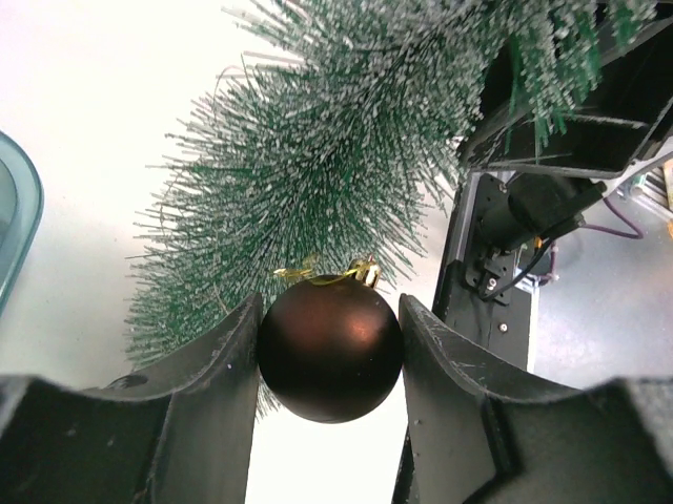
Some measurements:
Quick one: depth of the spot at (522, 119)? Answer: ~14.8 centimeters
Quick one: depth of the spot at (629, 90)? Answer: ~16.1 centimeters
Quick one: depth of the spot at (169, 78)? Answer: ~47.4 centimeters
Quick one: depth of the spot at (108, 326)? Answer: ~34.3 centimeters
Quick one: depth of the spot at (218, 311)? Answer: ~20.4 centimeters
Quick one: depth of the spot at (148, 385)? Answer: ~7.2 centimeters
